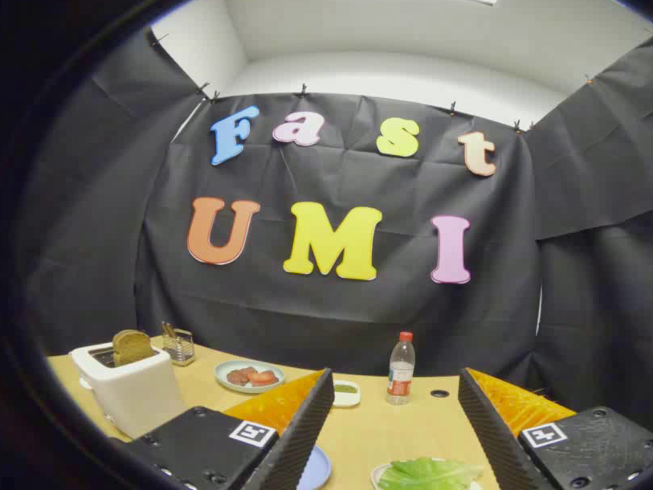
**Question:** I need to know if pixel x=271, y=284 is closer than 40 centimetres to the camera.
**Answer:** no

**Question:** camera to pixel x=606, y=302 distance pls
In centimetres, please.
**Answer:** Roughly 41.9 centimetres from the viewpoint.

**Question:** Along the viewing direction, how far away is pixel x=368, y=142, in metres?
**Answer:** The depth is 1.072 metres.

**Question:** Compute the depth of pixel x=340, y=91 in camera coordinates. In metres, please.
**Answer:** It's 1.175 metres away.

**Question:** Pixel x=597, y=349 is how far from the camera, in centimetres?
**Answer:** 39.9 centimetres from the camera.

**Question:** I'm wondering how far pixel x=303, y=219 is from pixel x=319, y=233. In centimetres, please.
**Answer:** The distance is about 9.2 centimetres.

